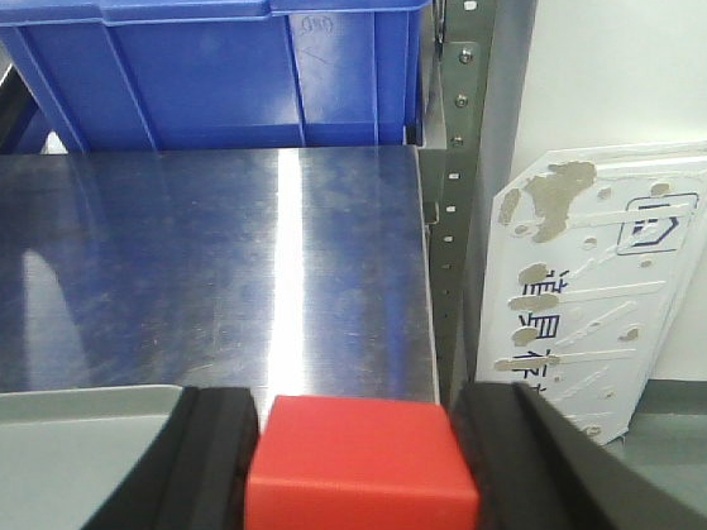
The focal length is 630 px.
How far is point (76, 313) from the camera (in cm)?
42.7
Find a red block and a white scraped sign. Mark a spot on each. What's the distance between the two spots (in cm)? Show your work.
Red block: at (363, 495), depth ≈ 8.6 cm
White scraped sign: at (600, 229), depth ≈ 87.8 cm
Offset across the image ≈ 34.9 cm
Depth offset = 87.8 − 8.6 = 79.2 cm
Straight-line distance = √(offset across the image² + depth offset²) = √(34.9² + 79.2²) = 86.5 cm
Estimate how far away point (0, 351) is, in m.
0.406
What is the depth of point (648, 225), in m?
0.881
